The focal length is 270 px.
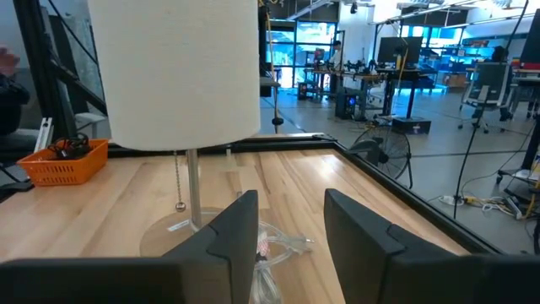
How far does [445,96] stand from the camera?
495.7cm

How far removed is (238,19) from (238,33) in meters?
0.011

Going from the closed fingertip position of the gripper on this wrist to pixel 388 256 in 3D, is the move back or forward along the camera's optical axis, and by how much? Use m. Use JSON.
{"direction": "back", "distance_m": 0.048}

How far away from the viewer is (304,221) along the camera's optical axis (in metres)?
0.445

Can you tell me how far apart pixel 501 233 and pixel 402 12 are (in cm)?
427.1

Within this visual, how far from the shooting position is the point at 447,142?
11.838 feet

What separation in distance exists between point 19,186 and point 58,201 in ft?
0.373

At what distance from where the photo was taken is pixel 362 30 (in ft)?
16.225

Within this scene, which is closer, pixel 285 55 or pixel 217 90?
pixel 217 90

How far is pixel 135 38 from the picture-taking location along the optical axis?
0.208 metres

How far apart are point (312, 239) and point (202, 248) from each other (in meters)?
0.364

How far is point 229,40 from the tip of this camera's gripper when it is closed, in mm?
169

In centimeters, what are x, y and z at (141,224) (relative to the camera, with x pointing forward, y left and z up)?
(42.8, 19.9, -11.1)

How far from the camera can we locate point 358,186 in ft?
1.878

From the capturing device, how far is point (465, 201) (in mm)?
2221

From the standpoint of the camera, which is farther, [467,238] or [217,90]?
[467,238]

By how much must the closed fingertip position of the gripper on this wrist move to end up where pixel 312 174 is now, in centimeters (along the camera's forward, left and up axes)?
(51.7, -9.2, -2.9)

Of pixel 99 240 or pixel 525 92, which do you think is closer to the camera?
pixel 99 240

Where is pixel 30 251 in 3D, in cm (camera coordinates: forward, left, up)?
(36.3, 31.7, -13.0)

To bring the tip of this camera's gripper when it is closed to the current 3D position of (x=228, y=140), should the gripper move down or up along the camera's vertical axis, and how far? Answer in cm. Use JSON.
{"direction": "up", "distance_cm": 3.0}

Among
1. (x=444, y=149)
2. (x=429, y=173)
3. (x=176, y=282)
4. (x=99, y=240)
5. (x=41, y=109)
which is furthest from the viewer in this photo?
(x=444, y=149)

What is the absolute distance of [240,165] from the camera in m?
0.667

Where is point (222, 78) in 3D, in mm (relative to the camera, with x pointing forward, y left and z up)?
(232, 38, 63)

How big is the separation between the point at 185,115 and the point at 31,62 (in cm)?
60.8

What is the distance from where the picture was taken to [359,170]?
658 mm

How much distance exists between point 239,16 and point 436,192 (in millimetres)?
2577

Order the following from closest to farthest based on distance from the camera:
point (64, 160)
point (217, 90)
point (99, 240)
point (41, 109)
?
point (217, 90) → point (99, 240) → point (64, 160) → point (41, 109)
